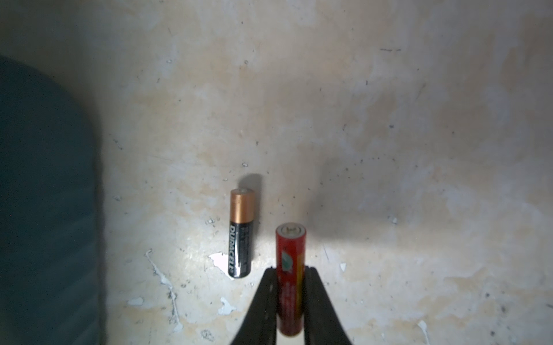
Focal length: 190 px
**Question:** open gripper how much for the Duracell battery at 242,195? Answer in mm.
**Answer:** I'd estimate 13 millimeters.

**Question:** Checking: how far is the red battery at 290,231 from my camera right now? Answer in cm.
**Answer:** I'd estimate 8.0 centimeters.

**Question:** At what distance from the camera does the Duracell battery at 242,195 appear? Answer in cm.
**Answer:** 10.7 centimeters or so.

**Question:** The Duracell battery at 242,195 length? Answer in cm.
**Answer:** 4.9 centimeters end to end.

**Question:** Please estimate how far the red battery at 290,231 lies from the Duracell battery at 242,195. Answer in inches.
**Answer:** About 1.5 inches apart.

